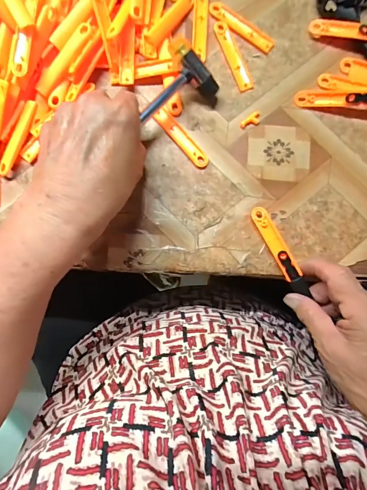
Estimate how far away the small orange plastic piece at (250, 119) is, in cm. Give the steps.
Opposite edges: (240, 128), (260, 113)
Physical span: about 2.4 cm
Span in the image = sqrt((260 - 240)^2 + (128 - 113)^2) = 25 px
Focal length: about 320 px
Depth = focal length * physical span / span in the image = 320 * 2.4 / 25 = 30.7 cm
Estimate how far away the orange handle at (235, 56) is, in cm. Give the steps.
Opposite edges: (216, 21), (247, 91)
Physical span: about 7.8 cm
Span in the image = sqrt((247 - 216)^2 + (91 - 21)^2) = 77 px
Depth = focal length * physical span / span in the image = 320 * 7.8 / 77 = 32.4 cm
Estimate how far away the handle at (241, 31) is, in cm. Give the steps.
Opposite edges: (209, 4), (272, 49)
Physical span: about 7.9 cm
Span in the image = sqrt((272 - 209)^2 + (49 - 4)^2) = 77 px
Depth = focal length * physical span / span in the image = 320 * 7.9 / 77 = 32.8 cm
